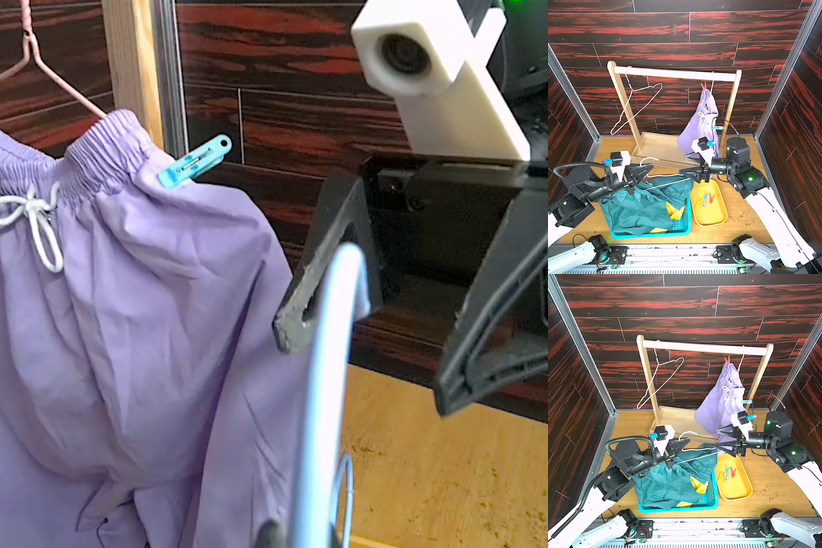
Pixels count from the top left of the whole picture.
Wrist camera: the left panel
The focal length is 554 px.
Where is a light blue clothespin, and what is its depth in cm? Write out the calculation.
Location: (195, 161)
Edge pixels: (162, 186), (231, 140)
Apparent span = sqrt((231 - 162)^2 + (186 - 140)^2) = 83 px
Real span: about 5.9 cm
Depth = focal length * real span / apparent span = 554 * 5.9 / 83 = 39.4 cm
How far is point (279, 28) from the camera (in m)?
0.750
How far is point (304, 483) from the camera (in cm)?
8.2
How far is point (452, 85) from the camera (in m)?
0.212
